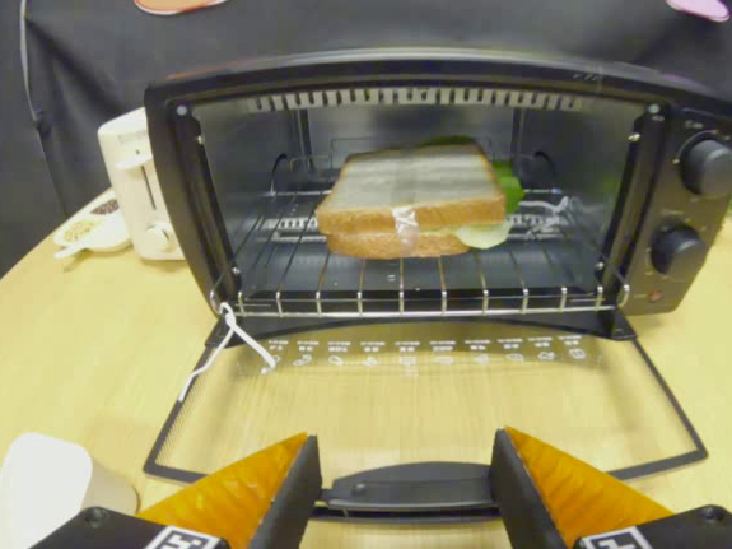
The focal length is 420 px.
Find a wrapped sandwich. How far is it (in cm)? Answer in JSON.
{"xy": [410, 200], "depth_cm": 21.3}
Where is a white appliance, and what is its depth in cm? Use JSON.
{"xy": [134, 185], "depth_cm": 28.1}
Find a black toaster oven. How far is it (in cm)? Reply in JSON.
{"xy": [667, 133], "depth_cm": 17.2}
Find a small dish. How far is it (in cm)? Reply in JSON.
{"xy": [91, 231], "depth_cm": 39.3}
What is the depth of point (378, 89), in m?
0.167
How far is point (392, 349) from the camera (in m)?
0.262
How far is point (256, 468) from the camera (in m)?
0.116
